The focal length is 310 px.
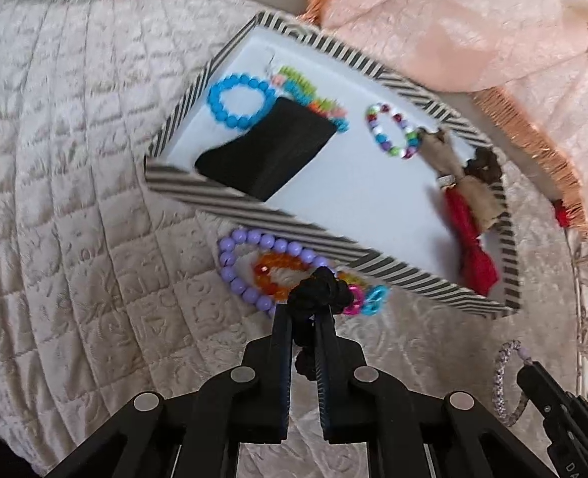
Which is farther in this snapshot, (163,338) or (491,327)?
(491,327)

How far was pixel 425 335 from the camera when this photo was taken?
8.75 inches

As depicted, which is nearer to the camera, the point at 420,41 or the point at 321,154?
the point at 321,154

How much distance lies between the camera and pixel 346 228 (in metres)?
0.23

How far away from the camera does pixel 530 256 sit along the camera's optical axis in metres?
0.35

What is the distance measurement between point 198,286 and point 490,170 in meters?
0.32

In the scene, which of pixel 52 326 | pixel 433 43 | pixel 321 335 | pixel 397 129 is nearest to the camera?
pixel 321 335

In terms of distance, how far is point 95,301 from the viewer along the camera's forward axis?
144 mm

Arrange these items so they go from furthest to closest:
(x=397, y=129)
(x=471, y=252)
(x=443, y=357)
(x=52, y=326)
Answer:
(x=397, y=129) > (x=471, y=252) > (x=443, y=357) > (x=52, y=326)

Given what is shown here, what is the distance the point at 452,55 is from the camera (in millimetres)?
336

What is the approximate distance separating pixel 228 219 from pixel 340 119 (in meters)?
0.15

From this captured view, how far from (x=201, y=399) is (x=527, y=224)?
49.1 cm

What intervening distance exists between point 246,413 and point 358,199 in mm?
204

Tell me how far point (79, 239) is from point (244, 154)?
114mm

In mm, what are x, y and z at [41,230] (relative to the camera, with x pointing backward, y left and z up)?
(-145, 155, 5)

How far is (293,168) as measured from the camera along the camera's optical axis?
215mm

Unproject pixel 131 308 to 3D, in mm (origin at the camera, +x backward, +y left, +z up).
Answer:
(-151, 89, -38)

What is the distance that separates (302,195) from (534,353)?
0.34m

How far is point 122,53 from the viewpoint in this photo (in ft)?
0.73

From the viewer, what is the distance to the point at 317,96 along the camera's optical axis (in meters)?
0.27

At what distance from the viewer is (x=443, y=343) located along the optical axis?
225 mm

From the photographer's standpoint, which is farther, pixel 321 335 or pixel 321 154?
pixel 321 154

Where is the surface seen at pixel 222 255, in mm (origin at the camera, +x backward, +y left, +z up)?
(-183, 43, -10)
